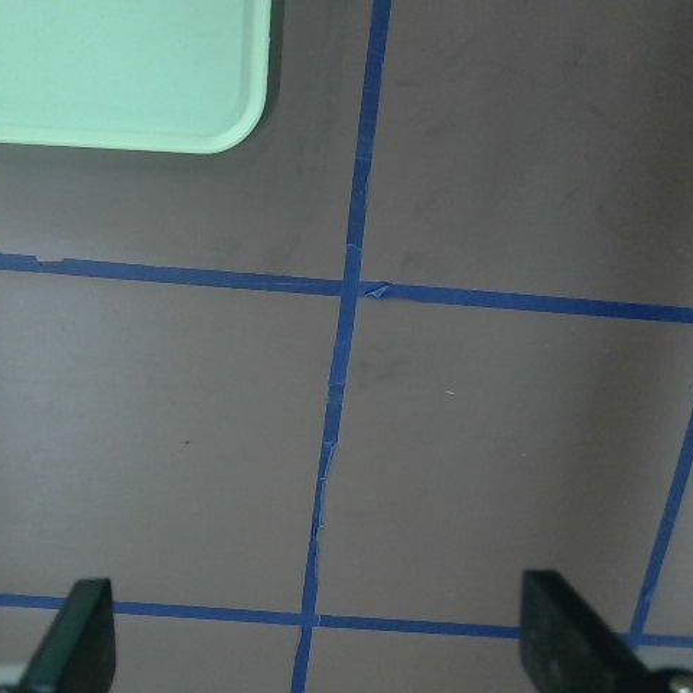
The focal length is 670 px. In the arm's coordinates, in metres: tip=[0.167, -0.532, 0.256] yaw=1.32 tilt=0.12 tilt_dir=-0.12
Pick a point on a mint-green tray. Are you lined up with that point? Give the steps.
Mint-green tray: at (162, 75)
Going straight down, the gripper lands at: (277, 349)
Gap right in the picture ≈ -0.061 m
Gap up in the picture ≈ 0.160 m
Picture right, in the arm's axes = (cos(yaw), sin(yaw)) = (cos(1.32), sin(1.32)) = (0.248, 0.969)
Picture up, in the arm's axes = (-sin(yaw), cos(yaw)) = (-0.969, 0.248)
Move = gap right * picture right + gap up * picture up = -0.061 * (0.248, 0.969) + 0.160 * (-0.969, 0.248) = (-0.170, -0.019) m
New position = tip + move = (0.167, -0.532) + (-0.170, -0.019) = (-0.003, -0.551) m
Length of the move = sqrt((-0.170)^2 + (-0.019)^2) = 0.171 m
Lined up (within 0.02 m)? 0.171 >= 0.02, so no
